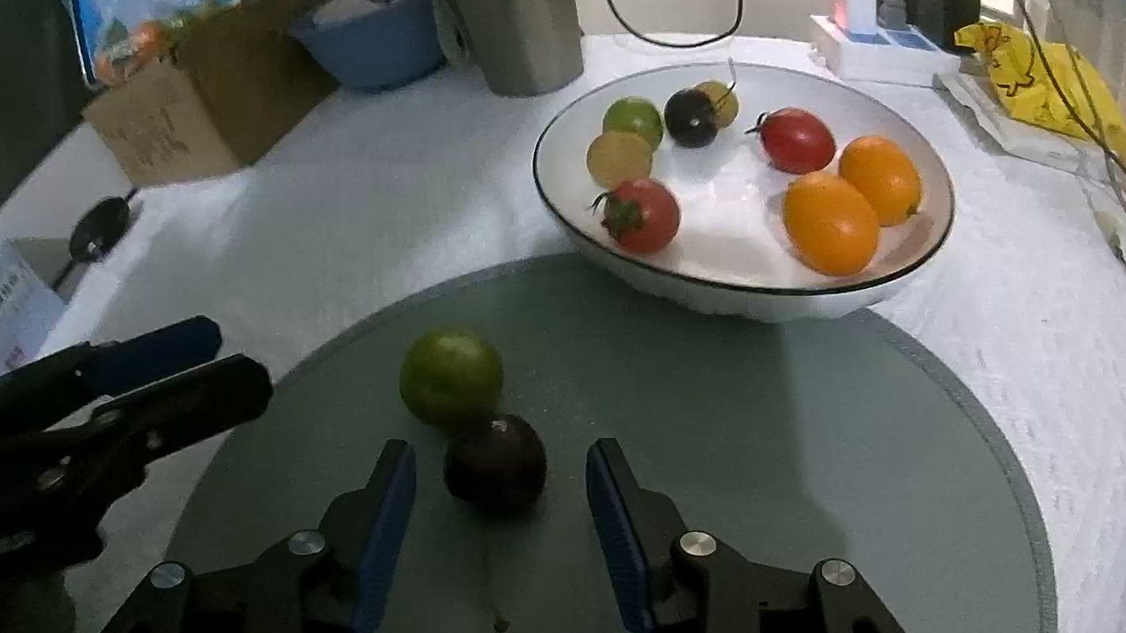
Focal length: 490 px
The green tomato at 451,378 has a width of 3.1 centimeters.
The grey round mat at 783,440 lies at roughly 11.9 centimeters from the camera.
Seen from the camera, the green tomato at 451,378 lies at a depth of 13.8 centimeters.
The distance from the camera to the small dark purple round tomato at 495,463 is 11.9 centimeters.
